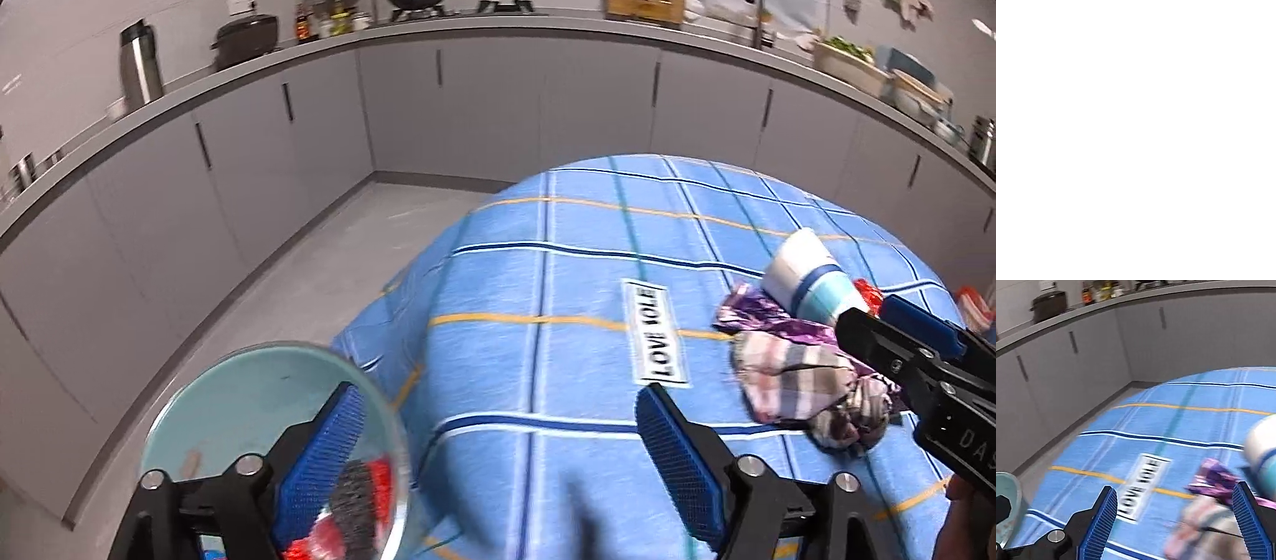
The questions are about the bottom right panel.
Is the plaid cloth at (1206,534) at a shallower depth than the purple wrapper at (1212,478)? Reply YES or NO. YES.
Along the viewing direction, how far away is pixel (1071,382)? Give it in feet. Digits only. 5.1
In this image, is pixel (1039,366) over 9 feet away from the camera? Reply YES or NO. NO.
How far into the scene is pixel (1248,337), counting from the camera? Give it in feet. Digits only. 4.0
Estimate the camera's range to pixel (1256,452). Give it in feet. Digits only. 0.6
